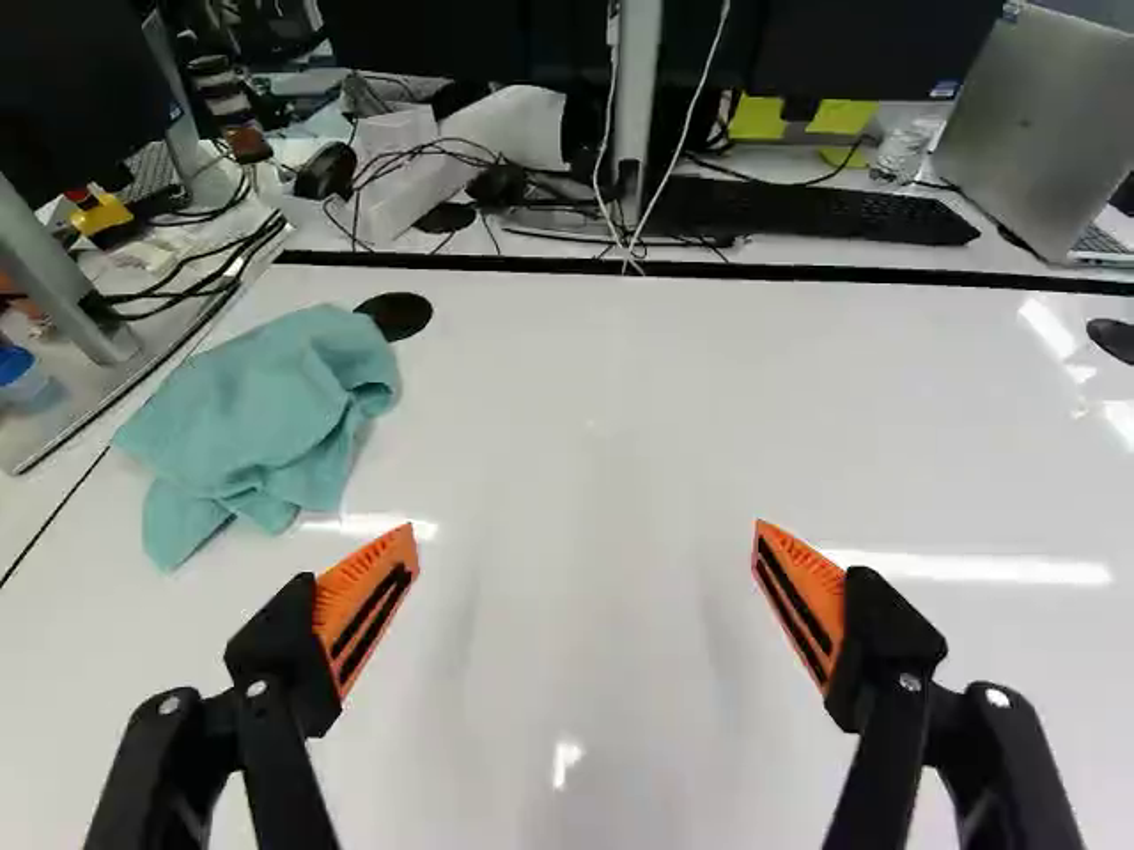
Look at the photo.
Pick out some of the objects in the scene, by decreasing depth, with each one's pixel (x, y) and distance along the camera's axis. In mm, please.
1. yellow sticky note: [837, 156], 715 mm
2. black keyboard: [156, 188], 687 mm
3. black keyboard: [688, 206], 572 mm
4. yellow sticky note: [833, 115], 563 mm
5. yellow sticky note: [757, 117], 563 mm
6. black computer mouse: [332, 170], 551 mm
7. black computer monitor: [548, 43], 492 mm
8. black computer monitor: [867, 50], 468 mm
9. black computer mouse: [401, 316], 467 mm
10. teal cloth: [261, 427], 315 mm

